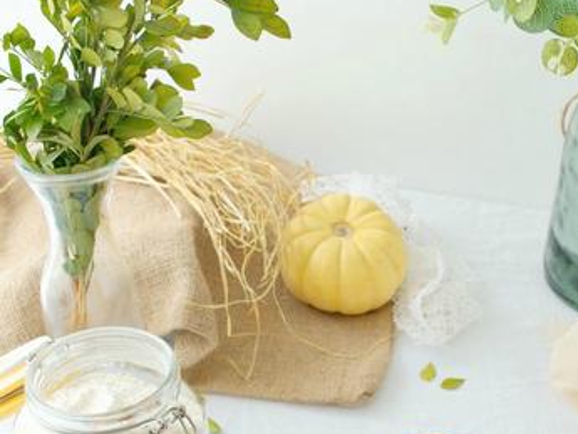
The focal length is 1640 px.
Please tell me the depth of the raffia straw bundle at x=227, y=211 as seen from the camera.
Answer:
~1375 mm
